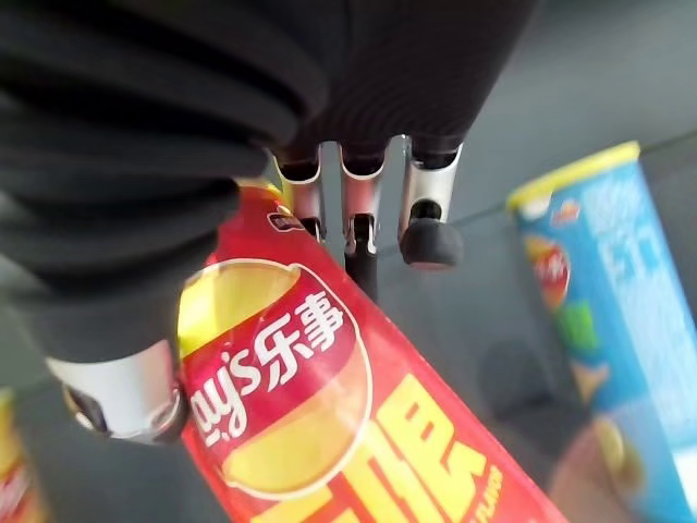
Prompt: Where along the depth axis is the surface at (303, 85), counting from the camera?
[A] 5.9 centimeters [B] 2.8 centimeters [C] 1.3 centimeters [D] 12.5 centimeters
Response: [A]

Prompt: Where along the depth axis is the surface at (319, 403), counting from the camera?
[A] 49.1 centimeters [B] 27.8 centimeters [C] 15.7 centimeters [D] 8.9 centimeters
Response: [D]

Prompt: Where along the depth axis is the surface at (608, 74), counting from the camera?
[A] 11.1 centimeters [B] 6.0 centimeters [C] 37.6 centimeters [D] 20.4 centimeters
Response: [C]

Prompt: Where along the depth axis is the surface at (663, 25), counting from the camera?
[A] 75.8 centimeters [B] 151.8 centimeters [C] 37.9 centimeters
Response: [C]

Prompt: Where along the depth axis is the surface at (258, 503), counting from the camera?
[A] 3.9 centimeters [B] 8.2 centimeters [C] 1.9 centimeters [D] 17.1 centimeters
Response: [B]

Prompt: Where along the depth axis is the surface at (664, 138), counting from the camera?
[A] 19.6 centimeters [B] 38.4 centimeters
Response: [B]

